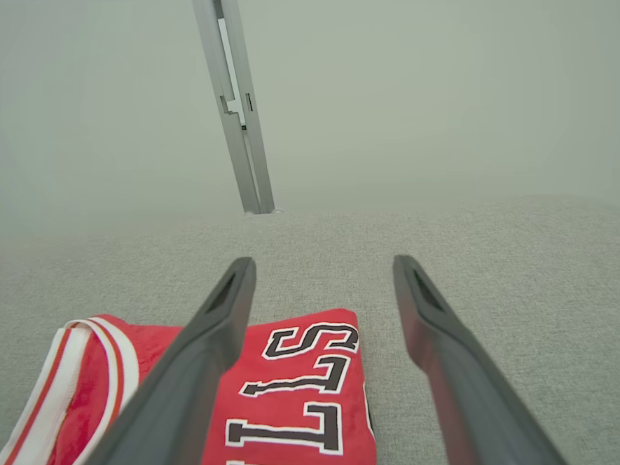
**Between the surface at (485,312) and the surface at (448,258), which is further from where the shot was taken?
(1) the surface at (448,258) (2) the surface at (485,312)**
(1)

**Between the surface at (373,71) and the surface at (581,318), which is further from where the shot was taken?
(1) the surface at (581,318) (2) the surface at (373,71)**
(2)

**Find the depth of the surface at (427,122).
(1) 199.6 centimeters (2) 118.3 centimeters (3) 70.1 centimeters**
(3)

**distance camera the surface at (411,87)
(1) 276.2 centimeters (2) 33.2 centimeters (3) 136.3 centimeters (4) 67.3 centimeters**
(4)

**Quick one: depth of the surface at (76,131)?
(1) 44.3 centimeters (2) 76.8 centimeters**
(2)

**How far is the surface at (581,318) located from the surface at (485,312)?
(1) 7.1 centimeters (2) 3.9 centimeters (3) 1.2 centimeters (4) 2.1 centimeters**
(1)

